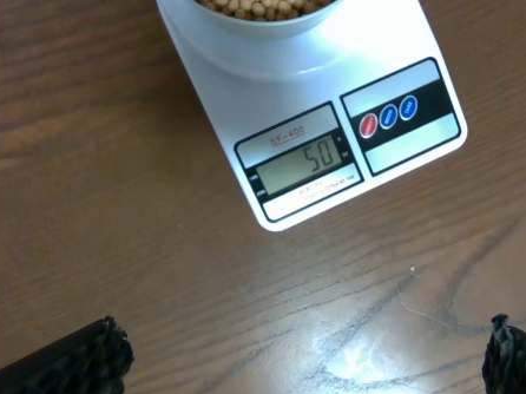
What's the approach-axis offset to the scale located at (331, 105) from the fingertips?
6.8 inches
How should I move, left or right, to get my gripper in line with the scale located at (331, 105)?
right
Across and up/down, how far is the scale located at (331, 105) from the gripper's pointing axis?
right by 0.5 inches and up by 1.1 inches
